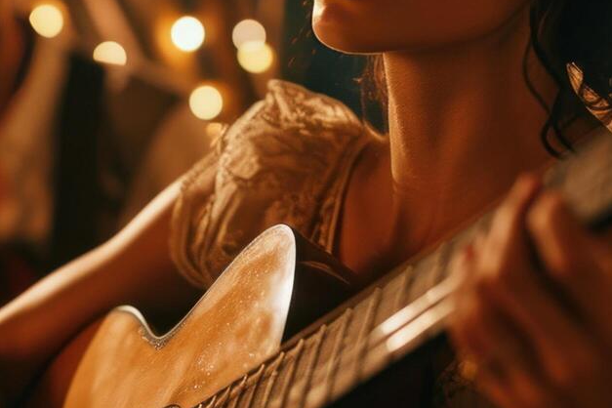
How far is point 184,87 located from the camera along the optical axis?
2349 mm

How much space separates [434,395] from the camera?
929 millimetres

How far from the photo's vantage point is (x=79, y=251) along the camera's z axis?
6.10 ft

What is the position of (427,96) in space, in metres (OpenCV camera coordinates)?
(0.10, -0.09, 0.99)

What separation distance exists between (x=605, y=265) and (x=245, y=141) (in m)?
0.61

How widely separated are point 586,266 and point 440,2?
1.18ft

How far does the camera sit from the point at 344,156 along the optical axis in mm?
1154

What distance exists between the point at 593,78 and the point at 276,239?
297 mm

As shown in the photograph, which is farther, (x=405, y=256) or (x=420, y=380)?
(x=405, y=256)

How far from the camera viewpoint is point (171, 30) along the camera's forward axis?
2709mm

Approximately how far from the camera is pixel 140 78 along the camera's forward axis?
6.49ft

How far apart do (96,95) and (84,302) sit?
0.77m

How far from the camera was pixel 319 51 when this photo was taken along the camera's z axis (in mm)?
1417

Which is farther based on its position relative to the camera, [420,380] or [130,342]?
[130,342]

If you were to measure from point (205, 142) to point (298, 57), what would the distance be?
0.54 m

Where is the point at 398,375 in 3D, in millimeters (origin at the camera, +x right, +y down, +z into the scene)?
(61, 114, 820)

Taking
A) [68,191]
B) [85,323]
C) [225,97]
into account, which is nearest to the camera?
[85,323]

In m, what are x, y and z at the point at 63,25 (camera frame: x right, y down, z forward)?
(-0.59, -0.43, 2.90)

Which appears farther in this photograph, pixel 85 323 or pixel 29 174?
pixel 29 174

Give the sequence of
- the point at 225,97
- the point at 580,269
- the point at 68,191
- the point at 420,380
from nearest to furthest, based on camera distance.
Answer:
1. the point at 580,269
2. the point at 420,380
3. the point at 68,191
4. the point at 225,97

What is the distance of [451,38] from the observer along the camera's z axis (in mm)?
931

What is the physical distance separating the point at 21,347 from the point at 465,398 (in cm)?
48

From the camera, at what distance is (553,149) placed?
98 cm
